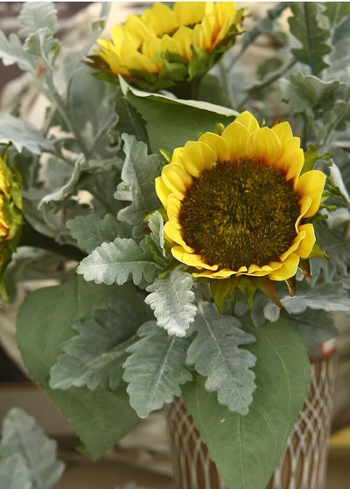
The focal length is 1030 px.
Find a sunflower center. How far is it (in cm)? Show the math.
Pixel: (240, 214)
Edge pixels: (181, 224), (297, 204)
Span in pixels = √((297 - 181)² + (224 - 204)²) = 118 px
Actual span ≈ 8.1 cm
Distance = focal length × actual span / span in pixels = 1030 × 8.1 / 118 = 70.7 cm
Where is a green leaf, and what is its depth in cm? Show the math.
Pixel: (46, 350)
Edge pixels: (48, 287), (104, 451)
Span in pixels = √((104 - 48)² + (451 - 287)²) = 173 px
Actual span ≈ 13.8 cm
Distance = focal length × actual span / span in pixels = 1030 × 13.8 / 173 = 82.2 cm
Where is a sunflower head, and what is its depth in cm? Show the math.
Pixel: (241, 202)
Edge pixels: (226, 277), (255, 120)
Span in pixels = √((255 - 226)² + (277 - 120)²) = 160 px
Actual span ≈ 11.0 cm
Distance = focal length × actual span / span in pixels = 1030 × 11.0 / 160 = 70.8 cm
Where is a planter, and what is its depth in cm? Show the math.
Pixel: (293, 458)
Edge pixels: (172, 463), (330, 423)
Span in pixels = √((330 - 172)² + (463 - 423)²) = 163 px
Actual span ≈ 13.9 cm
Distance = focal length × actual span / span in pixels = 1030 × 13.9 / 163 = 87.8 cm
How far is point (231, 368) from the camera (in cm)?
72.8
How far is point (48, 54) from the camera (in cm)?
82.9
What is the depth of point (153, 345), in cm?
75.5
